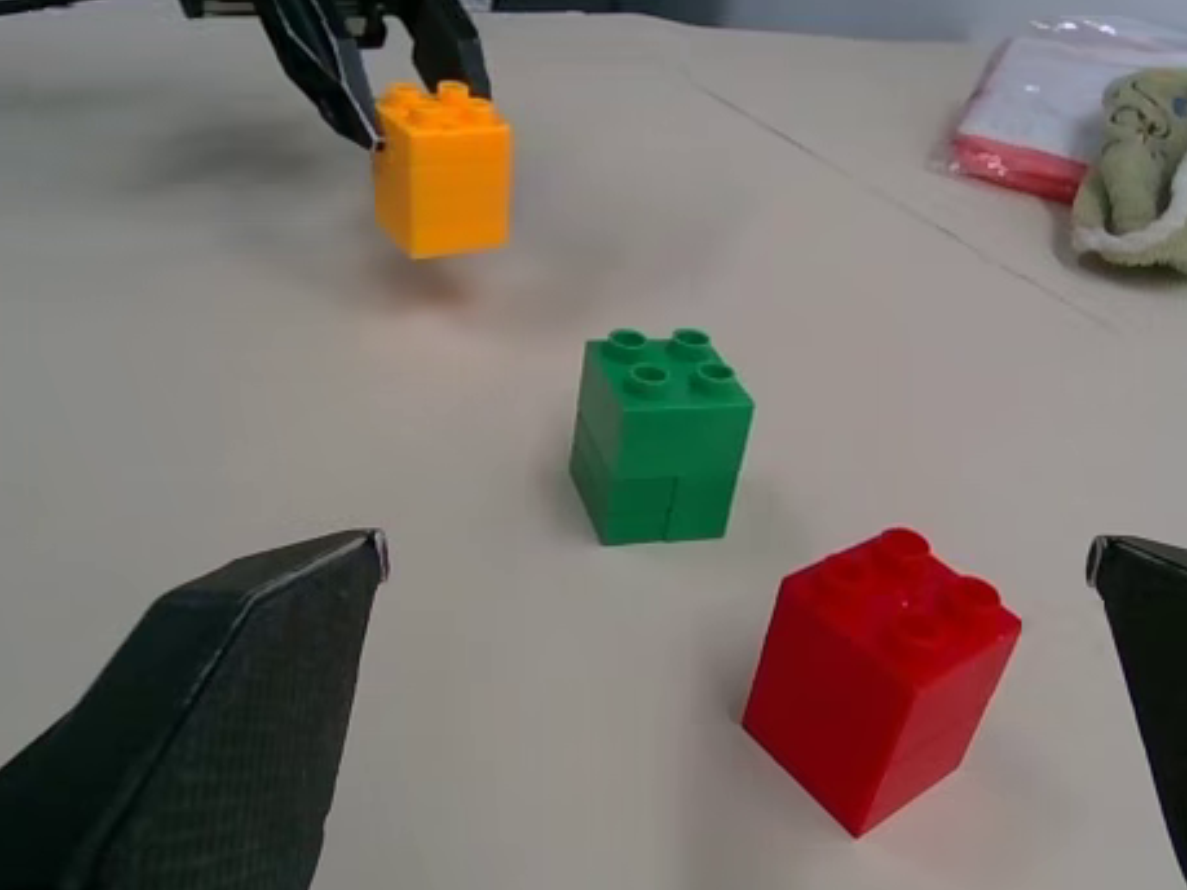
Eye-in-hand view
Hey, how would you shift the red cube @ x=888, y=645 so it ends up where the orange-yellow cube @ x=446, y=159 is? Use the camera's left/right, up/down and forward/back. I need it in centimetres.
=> 10cm left, 12cm up, 11cm forward
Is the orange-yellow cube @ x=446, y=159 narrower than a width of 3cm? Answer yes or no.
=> no
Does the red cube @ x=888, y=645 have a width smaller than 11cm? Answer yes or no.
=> yes
